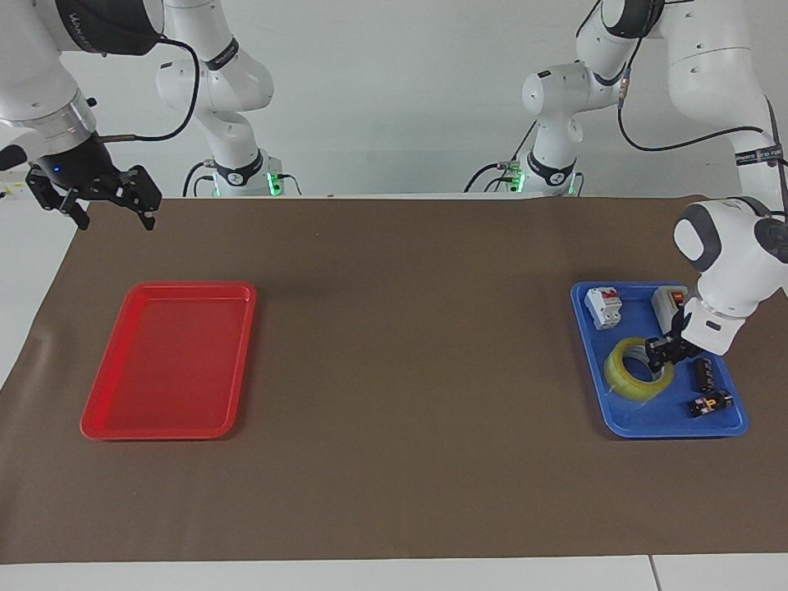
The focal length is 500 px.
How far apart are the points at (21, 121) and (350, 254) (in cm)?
69.4
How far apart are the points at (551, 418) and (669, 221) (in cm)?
62.3
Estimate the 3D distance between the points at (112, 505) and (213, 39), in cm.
87.6
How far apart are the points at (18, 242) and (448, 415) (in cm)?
103.8
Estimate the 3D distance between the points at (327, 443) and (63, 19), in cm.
69.2
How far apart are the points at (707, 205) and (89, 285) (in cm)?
118.0
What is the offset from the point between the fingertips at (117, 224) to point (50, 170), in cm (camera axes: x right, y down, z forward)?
0.0, -4.3, -13.8
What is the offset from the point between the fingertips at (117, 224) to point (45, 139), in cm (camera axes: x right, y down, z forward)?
2.6, -6.5, -18.3
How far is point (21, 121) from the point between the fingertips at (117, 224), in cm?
21.8
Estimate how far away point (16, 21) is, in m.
0.458
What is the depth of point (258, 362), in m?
0.978
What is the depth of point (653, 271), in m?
1.123
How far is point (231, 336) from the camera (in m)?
1.004
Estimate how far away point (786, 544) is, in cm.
81.0
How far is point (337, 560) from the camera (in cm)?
78.0
